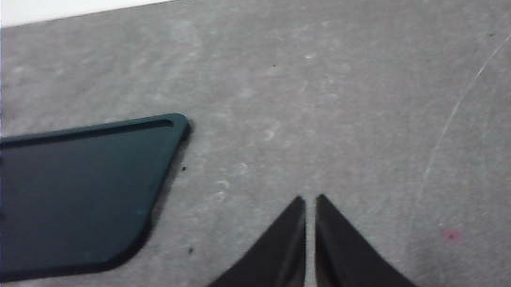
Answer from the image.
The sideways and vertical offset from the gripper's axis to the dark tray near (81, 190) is 6.9 inches to the left and 4.2 inches down.
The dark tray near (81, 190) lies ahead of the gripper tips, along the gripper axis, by 7.1 inches.
